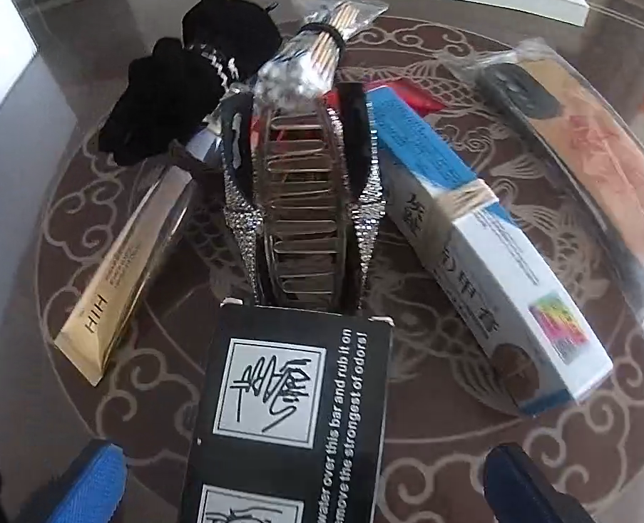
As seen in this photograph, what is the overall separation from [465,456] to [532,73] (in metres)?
0.22

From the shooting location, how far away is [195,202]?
185 millimetres

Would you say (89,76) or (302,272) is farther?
(89,76)

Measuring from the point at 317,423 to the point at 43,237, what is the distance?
0.18m

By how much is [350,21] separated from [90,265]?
0.21m

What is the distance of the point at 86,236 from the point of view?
0.20m

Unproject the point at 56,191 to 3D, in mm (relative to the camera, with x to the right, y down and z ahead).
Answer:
(-149, -45, 215)

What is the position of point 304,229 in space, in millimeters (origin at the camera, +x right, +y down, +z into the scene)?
(-6, -11, 147)

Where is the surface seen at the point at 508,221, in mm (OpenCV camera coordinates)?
(64, -15, 141)

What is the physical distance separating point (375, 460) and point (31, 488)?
0.15m

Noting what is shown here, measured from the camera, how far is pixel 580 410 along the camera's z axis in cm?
14.9

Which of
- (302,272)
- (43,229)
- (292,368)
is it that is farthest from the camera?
(43,229)

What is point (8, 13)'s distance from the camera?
271 millimetres

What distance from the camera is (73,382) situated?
0.16 meters

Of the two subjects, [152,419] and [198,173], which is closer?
[152,419]

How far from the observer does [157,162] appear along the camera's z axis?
219mm

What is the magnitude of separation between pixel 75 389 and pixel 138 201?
97 mm

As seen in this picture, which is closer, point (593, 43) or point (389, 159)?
point (389, 159)

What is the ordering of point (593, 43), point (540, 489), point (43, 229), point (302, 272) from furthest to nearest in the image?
point (593, 43) > point (43, 229) > point (302, 272) > point (540, 489)

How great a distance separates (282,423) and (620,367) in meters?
0.15

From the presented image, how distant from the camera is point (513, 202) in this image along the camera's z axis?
0.654 ft

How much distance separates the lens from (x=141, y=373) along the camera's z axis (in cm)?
16.2

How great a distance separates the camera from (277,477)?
112mm
